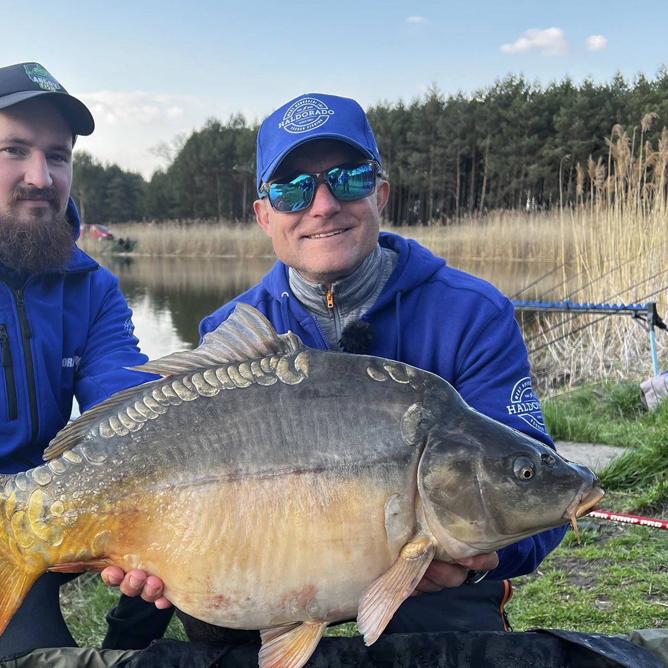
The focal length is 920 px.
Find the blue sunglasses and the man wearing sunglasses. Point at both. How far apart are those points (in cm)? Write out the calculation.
Blue sunglasses: pixel (332, 176), depth ≈ 113.3 cm
Man wearing sunglasses: pixel (389, 318), depth ≈ 117.0 cm
Offset across the image ≈ 18.8 cm
Depth offset = 117.0 − 113.3 = 3.7 cm
Distance = √(offset across the image² + depth offset²) = √(18.8² + 3.7²) = 19.2 cm
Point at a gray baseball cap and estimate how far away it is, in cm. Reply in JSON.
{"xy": [25, 89], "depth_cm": 126.5}
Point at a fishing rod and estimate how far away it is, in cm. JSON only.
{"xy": [634, 286], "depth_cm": 337.7}
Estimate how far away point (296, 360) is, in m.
0.887
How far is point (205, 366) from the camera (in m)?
0.915
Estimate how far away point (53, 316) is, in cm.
126.6
